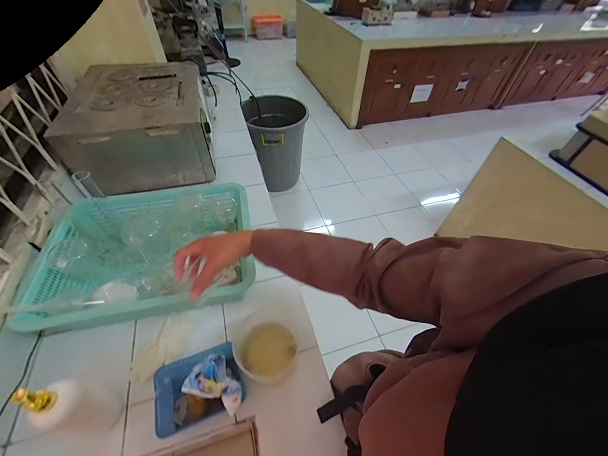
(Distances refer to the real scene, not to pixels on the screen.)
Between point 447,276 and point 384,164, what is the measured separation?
228.5cm

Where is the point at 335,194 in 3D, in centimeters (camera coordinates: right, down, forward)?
(25.7, -27.4, 211.4)

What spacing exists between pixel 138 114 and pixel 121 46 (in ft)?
1.625

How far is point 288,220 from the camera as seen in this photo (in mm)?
2141

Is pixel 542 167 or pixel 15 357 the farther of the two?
pixel 542 167

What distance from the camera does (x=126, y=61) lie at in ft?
3.567

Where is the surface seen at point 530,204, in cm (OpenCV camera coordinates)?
(113.6, -11.8, 130.0)

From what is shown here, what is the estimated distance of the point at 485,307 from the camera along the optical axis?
0.203 m

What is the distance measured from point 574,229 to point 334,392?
1.429 meters

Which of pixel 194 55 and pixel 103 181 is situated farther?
pixel 194 55

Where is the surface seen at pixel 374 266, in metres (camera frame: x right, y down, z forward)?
(0.098, 0.054, 0.360)

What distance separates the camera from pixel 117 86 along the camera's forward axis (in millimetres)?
936

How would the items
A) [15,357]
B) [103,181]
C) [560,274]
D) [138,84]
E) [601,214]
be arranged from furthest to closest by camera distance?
[601,214]
[138,84]
[103,181]
[15,357]
[560,274]

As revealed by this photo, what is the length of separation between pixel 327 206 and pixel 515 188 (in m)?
1.200

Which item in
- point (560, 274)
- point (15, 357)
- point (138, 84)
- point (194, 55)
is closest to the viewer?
point (560, 274)

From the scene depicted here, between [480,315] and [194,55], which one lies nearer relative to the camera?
[480,315]

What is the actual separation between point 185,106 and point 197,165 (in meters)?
0.195

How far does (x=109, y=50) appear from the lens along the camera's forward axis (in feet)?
3.411

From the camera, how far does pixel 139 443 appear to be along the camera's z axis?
1.603ft

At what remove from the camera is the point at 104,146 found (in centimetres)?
77.0

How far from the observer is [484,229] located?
4.928ft

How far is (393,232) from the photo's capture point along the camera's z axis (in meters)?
1.986

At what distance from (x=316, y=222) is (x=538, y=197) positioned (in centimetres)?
138.8
